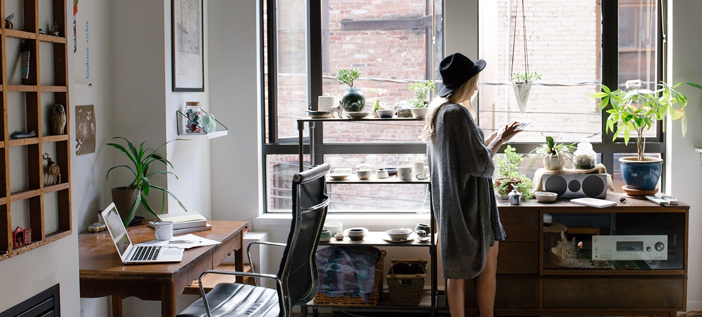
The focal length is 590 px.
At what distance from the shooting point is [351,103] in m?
3.41

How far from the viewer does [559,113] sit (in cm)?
382

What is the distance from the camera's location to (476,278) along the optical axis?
3.28 meters

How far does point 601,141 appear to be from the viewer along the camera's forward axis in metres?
3.81

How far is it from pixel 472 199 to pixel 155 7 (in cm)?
198

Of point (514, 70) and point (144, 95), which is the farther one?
point (514, 70)

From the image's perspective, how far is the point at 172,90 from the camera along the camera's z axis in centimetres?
330

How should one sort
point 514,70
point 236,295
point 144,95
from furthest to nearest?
point 514,70 → point 144,95 → point 236,295

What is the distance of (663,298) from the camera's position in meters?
3.29

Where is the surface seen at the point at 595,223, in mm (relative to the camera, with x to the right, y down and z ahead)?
(1392, 372, 3322)

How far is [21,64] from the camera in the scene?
1769mm

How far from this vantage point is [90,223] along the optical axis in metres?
3.01

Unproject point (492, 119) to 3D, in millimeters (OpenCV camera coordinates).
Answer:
(927, -257, 3814)

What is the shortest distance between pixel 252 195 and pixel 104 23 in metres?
1.38

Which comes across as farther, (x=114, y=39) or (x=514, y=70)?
(x=514, y=70)

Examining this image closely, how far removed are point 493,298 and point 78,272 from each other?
2.12 m

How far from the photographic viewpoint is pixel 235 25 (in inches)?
149

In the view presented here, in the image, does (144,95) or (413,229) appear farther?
(413,229)

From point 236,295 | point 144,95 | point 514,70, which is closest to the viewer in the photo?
point 236,295

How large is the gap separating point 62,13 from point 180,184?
163cm

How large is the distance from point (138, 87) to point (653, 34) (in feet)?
10.4

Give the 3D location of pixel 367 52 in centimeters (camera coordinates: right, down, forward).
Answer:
(11, -71, 391)

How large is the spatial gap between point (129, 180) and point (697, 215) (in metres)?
3.40
